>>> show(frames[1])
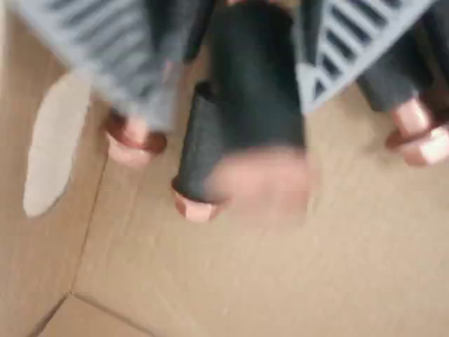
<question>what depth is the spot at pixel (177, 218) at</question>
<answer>0.158 m</answer>
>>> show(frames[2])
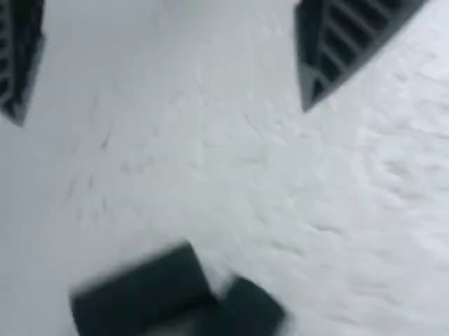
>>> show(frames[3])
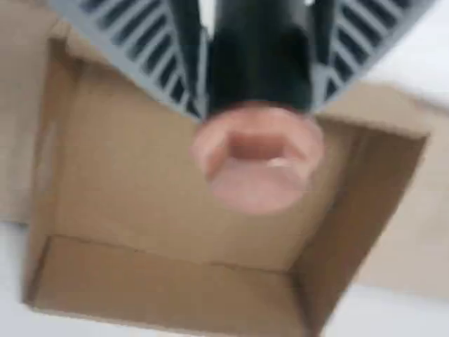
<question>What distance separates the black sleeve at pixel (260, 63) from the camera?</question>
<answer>0.109 m</answer>
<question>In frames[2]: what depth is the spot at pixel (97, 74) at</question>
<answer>0.179 m</answer>
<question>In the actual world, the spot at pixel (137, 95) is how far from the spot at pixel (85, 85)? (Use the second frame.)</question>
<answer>0.030 m</answer>
